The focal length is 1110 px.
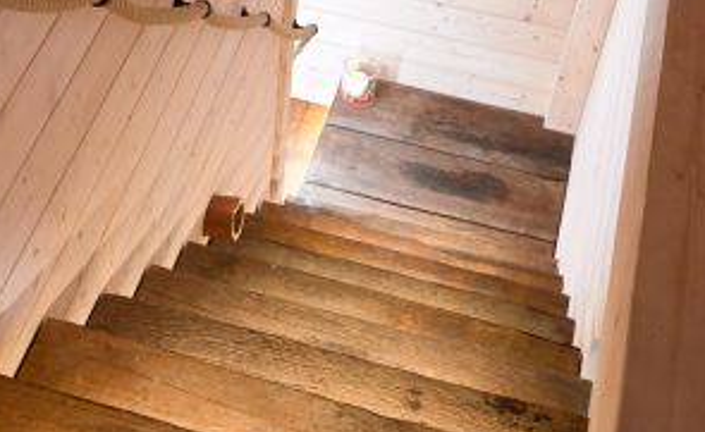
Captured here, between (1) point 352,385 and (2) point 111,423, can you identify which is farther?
(1) point 352,385

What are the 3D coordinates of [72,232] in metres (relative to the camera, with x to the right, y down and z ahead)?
(-0.56, 0.04, 2.22)

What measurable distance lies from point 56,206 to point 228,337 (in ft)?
1.75

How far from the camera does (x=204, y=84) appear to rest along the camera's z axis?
2962mm

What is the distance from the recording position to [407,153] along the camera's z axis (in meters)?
5.25

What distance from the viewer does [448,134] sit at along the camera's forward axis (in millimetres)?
5367

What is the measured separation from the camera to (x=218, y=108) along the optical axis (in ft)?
10.7

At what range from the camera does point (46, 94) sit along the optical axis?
1.79 m

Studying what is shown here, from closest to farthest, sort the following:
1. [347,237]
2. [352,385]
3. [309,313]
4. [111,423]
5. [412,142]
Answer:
[111,423]
[352,385]
[309,313]
[347,237]
[412,142]

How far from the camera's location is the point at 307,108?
5905 mm

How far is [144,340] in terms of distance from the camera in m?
2.39

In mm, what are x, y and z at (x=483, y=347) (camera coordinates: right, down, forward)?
(314, 317, 2825)

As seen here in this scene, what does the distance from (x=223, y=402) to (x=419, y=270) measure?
176 centimetres

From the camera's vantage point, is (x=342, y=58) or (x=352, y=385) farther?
(x=342, y=58)

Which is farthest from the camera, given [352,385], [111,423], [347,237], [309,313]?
[347,237]

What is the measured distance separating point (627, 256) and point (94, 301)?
1.33m

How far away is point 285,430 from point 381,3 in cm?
337

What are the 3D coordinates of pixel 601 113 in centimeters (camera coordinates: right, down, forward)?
(87, -37, 405)

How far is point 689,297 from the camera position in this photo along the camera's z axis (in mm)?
1495

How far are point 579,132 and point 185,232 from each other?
7.69ft

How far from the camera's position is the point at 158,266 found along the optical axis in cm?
305

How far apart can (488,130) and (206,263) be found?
2523 millimetres

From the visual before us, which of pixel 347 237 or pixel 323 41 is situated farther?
pixel 323 41
